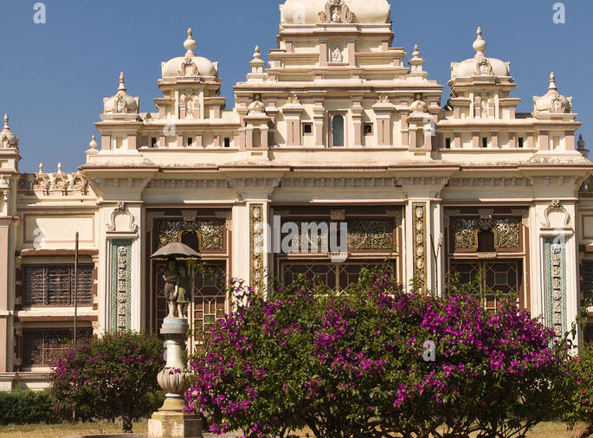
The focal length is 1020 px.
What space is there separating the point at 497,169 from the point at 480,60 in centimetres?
582

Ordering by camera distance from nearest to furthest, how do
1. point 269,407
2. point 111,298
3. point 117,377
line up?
point 269,407
point 117,377
point 111,298

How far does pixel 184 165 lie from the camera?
4326 cm

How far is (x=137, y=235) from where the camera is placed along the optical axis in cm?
4243

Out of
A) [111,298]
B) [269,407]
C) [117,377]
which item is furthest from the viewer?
[111,298]

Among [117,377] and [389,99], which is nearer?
[117,377]

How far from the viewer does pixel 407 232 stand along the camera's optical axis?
42.5 meters

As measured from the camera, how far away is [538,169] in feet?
139

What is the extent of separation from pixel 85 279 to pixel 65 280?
0.85m

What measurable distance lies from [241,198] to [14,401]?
492 inches

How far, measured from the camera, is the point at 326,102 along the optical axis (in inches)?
1758

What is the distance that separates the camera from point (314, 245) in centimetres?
4279

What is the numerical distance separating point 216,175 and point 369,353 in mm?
29091

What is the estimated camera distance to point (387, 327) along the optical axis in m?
14.5

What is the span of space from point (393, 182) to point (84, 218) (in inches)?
522

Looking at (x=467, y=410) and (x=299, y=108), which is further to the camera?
(x=299, y=108)

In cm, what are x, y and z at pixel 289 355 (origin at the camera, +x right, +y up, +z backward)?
(-10, -198, -1477)

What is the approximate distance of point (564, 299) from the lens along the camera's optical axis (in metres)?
42.0

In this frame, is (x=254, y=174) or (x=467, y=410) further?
(x=254, y=174)

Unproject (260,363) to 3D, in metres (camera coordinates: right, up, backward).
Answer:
(-0.53, -2.11, -14.82)

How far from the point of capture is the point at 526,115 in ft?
148

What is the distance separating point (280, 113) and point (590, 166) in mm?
13226

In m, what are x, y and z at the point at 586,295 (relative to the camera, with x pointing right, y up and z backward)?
(12.19, -3.22, -42.84)
